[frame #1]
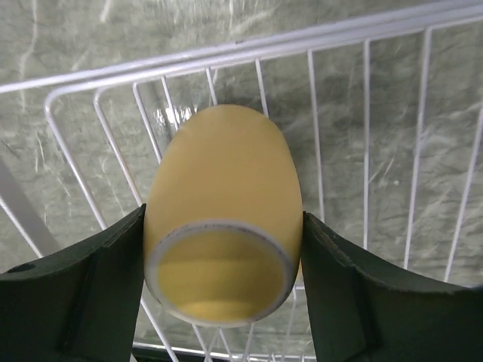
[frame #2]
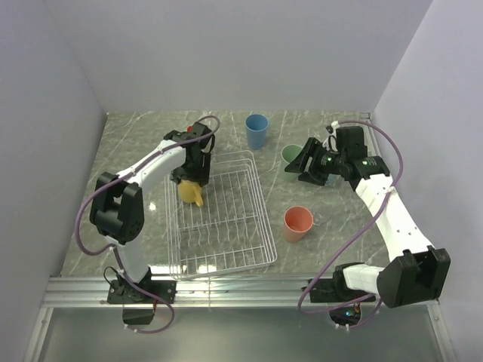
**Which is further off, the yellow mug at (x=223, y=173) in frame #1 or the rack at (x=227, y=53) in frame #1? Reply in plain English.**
Depth comparison of the yellow mug at (x=223, y=173) in frame #1 and the rack at (x=227, y=53) in frame #1: the farther is the rack.

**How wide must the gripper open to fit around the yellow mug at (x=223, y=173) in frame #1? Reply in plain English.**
The span of the yellow mug at (x=223, y=173) in frame #1 from edge to edge is 0.062 m.

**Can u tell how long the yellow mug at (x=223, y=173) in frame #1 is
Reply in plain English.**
The physical length of the yellow mug at (x=223, y=173) in frame #1 comes to roughly 0.113 m.

